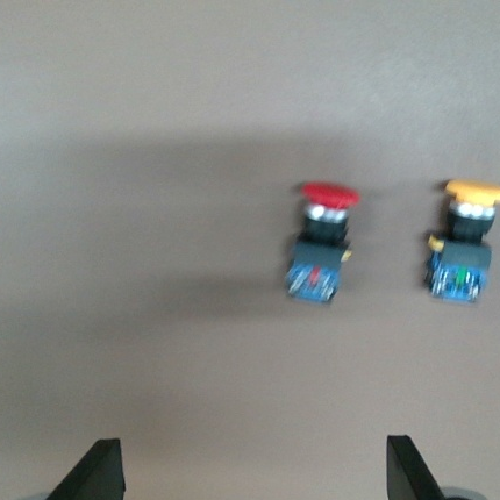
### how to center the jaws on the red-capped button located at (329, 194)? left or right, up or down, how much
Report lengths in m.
0.041 right, then 0.100 up

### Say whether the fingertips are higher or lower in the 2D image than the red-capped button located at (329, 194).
lower

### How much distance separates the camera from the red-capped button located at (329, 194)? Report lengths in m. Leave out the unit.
0.288

